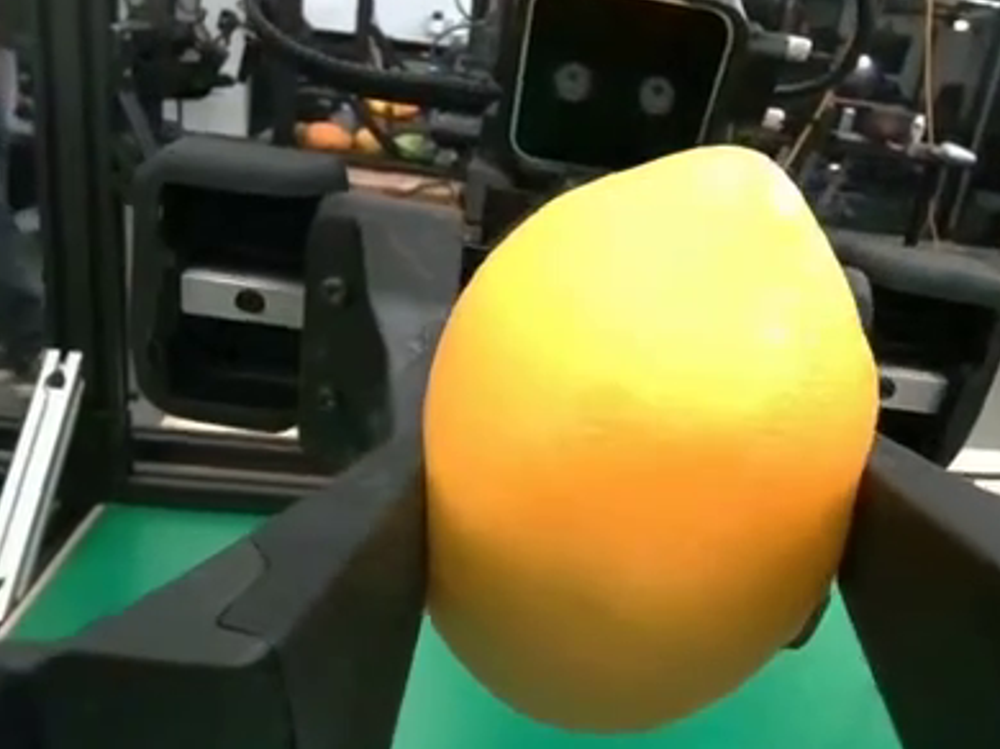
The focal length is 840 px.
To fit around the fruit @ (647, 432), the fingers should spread 51 millimetres.
